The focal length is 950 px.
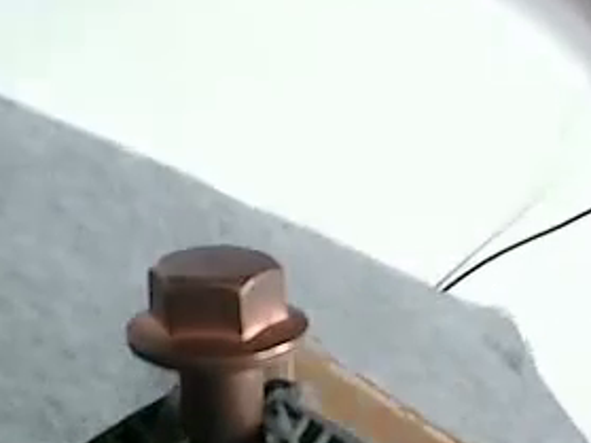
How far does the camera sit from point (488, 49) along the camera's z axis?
2.124 feet

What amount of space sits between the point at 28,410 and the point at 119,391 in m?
0.052

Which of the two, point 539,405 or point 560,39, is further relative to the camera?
point 539,405

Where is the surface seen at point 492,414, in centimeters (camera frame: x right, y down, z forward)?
(13.3, 13.0, 64.4)

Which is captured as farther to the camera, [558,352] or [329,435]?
[558,352]

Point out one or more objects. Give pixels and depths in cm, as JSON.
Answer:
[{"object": "copper bolt", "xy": [217, 316], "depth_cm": 10.8}]

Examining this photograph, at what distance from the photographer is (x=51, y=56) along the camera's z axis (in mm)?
507

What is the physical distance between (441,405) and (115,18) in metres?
0.302

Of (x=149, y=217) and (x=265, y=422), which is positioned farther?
(x=149, y=217)

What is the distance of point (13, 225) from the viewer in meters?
0.412

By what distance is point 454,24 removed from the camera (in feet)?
2.029

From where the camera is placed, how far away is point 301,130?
2.034ft

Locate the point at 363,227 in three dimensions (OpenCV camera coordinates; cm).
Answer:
(5.0, 0.5, 71.2)

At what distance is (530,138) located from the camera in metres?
0.729

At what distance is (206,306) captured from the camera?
10.7 centimetres

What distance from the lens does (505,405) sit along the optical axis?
680 millimetres

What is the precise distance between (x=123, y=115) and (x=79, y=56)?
1.94 inches

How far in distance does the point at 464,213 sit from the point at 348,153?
0.143m
